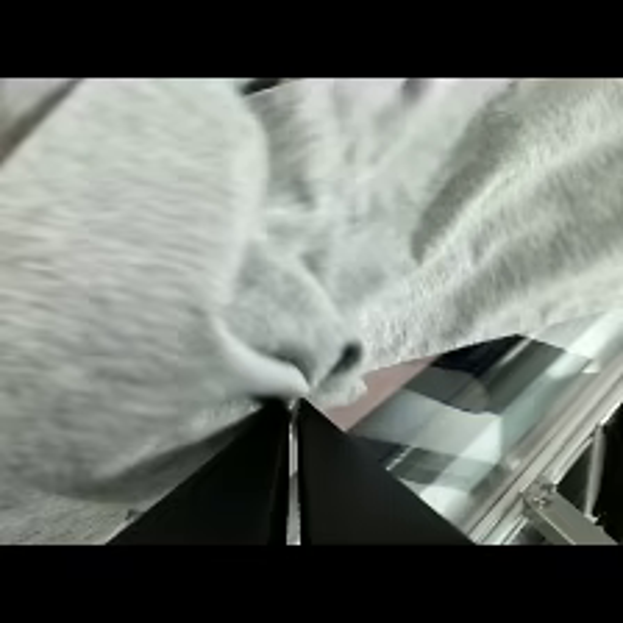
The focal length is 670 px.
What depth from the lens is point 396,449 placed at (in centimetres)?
41.1

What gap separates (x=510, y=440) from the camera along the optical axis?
1.639ft

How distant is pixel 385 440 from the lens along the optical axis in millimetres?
398

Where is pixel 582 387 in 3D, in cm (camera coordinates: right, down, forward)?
(25.8, 5.8, 58.9)

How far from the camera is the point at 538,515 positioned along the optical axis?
505 millimetres

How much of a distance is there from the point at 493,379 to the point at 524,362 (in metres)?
0.042

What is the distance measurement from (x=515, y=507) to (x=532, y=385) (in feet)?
0.321

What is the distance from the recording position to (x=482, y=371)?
0.459 m

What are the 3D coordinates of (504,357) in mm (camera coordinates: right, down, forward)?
(153, 25, 476)

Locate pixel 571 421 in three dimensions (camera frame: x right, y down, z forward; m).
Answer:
(0.241, 0.085, 0.573)

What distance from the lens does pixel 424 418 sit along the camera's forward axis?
42.2 centimetres

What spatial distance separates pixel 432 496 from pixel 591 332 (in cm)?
22.4

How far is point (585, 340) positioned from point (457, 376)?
0.175 meters

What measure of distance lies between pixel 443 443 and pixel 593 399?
0.752 feet

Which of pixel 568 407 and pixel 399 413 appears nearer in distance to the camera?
pixel 399 413

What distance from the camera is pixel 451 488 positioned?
1.465ft

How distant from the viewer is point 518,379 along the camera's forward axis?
49.3cm

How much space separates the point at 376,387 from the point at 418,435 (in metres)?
0.071

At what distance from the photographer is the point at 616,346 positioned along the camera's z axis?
623 mm
